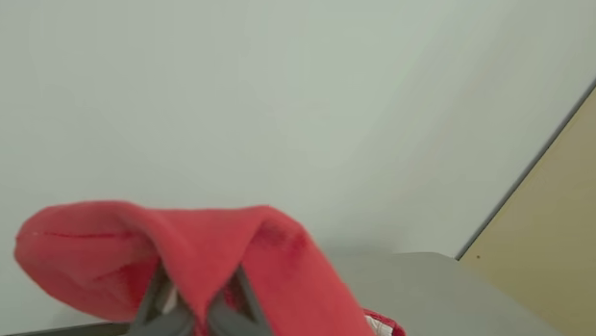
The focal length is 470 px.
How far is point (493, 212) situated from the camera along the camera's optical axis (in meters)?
2.116

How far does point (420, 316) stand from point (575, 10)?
1.112 meters

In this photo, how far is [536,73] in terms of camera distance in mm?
1658

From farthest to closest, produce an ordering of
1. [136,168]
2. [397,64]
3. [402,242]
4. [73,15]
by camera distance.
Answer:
[402,242], [397,64], [136,168], [73,15]

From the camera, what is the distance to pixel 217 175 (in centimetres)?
95.6

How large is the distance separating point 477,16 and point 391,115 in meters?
0.310

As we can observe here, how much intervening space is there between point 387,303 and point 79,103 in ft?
2.340

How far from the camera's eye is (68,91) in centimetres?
66.5

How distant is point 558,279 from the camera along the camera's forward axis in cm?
197.4

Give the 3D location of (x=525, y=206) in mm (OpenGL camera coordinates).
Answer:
(900, -165, -2048)

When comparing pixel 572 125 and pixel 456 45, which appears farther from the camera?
pixel 572 125

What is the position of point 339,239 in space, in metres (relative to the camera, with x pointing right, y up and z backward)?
(0.122, -0.215, -1.415)

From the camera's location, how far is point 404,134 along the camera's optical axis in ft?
4.411

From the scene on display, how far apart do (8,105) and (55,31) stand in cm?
12.5

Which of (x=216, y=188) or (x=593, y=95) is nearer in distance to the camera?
(x=216, y=188)

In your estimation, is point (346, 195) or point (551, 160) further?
point (551, 160)

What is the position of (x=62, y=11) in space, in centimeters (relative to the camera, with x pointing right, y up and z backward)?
(-31.8, 21.6, -61.0)

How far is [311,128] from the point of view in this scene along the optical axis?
107.9 centimetres

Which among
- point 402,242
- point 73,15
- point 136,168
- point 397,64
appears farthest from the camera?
point 402,242

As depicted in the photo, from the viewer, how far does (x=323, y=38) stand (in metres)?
0.963

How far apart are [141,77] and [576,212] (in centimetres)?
180.0

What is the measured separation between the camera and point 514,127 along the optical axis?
178.5 cm

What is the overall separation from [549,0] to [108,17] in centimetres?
126.6
